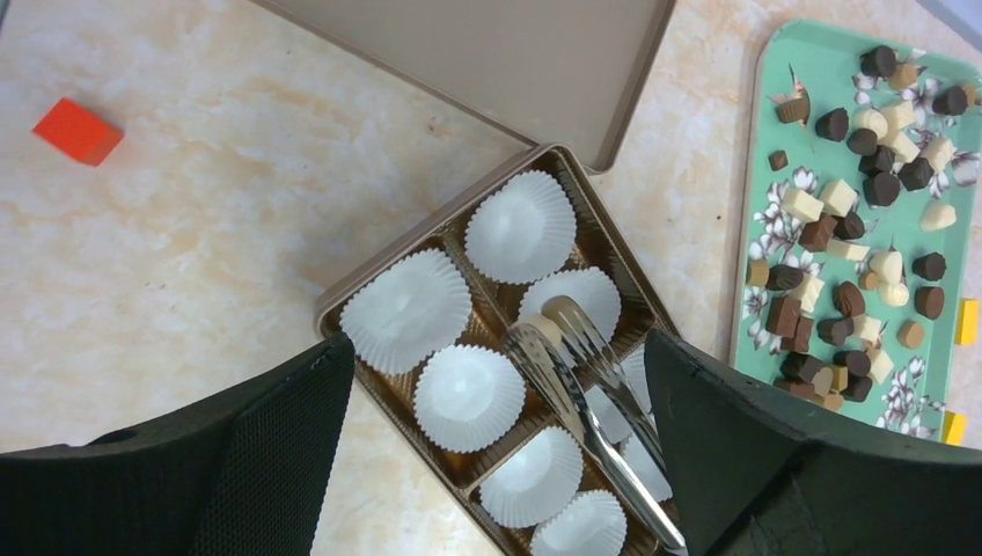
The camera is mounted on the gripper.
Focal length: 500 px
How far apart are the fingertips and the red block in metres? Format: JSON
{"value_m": 0.279}

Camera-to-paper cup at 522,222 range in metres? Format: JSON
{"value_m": 0.375}

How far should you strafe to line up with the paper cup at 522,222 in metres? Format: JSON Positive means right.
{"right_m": 0.017}

